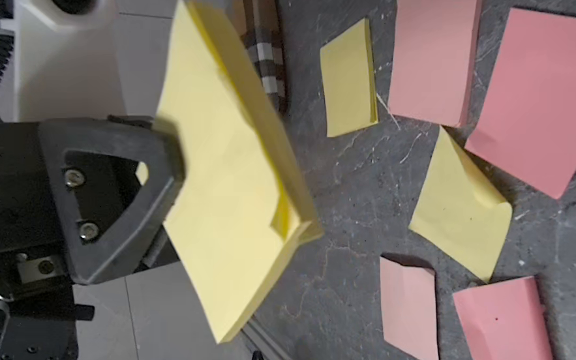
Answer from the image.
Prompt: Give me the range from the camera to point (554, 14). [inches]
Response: Close to 9.0 in.

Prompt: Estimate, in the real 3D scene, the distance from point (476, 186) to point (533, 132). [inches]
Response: Roughly 1.8 in in a straight line.

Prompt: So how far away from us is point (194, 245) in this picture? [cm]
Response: 17.2 cm from the camera.

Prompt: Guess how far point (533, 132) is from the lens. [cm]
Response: The camera is 23.6 cm from point (533, 132).

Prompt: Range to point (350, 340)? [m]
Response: I'd say 0.449 m.

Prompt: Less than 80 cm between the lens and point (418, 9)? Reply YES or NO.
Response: YES.

